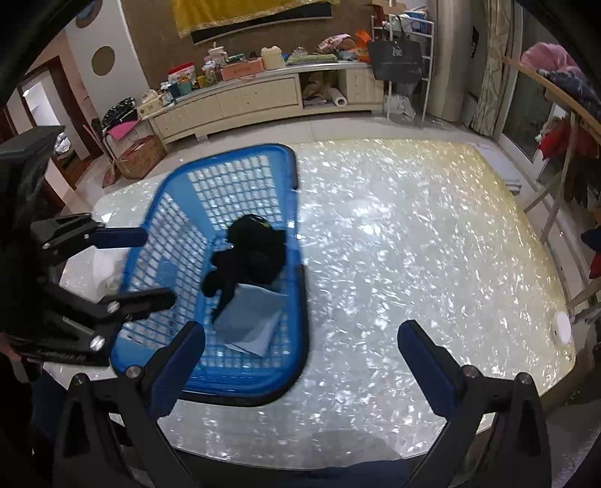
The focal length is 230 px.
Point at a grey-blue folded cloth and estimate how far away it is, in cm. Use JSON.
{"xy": [249, 319], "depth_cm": 24.4}
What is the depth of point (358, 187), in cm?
36.5
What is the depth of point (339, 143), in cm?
45.5
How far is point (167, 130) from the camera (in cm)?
129.5
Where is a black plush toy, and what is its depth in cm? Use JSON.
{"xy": [251, 255], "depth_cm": 25.6}
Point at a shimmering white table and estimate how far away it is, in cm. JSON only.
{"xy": [413, 244], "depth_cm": 29.2}
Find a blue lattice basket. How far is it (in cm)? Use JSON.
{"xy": [244, 153], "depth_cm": 24.7}
